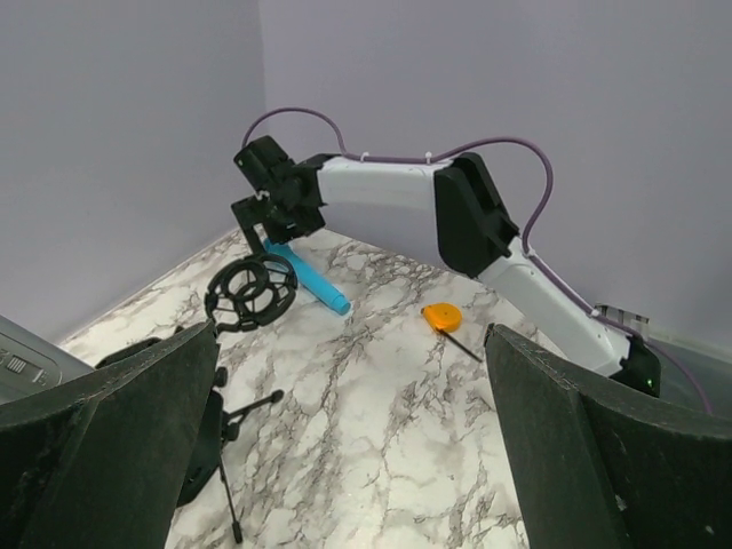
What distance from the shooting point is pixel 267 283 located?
0.472 metres

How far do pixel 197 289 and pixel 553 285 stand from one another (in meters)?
0.595

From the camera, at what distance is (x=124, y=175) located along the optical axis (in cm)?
69.8

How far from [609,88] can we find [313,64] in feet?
1.682

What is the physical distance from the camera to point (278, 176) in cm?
65.1

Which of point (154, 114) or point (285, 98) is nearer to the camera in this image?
point (154, 114)

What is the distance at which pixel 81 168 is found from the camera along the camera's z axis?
0.633 m

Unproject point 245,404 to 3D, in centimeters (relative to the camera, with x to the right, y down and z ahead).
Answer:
(-17.1, 17.2, 61.7)

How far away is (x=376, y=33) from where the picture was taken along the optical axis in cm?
76.1

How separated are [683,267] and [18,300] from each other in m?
1.016

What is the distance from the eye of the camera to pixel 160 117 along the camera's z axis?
0.723m

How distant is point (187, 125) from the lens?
0.776m

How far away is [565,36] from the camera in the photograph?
0.637 m

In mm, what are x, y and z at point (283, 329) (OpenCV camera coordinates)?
(-142, 82, 738)

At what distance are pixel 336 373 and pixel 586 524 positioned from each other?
603 millimetres

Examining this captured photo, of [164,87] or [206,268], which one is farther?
[206,268]

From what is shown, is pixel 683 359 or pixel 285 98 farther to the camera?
pixel 285 98

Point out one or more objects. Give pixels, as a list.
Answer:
- arm cables (297, 111)
